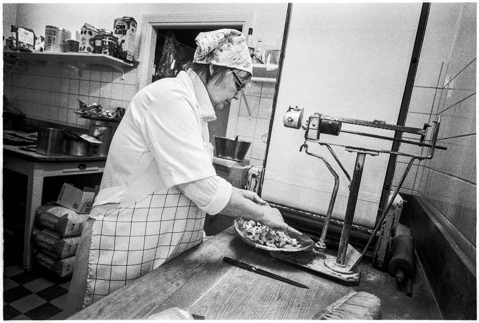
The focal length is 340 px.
Tell me how long the metal pipe at (351,208) is, end to end. About 382 millimetres.
If you measured the long knife at (262,272) with a tape, what would you get along its longest side? About 303 millimetres.
What's the minimum gripper opening that fits around the metal pipe at (351,208)? About 34 millimetres.
So how far is the long knife at (262,272) from the balance scale at (334,127)? About 546 millimetres.
Width of the balance scale at (334,127) please. About 551 millimetres.
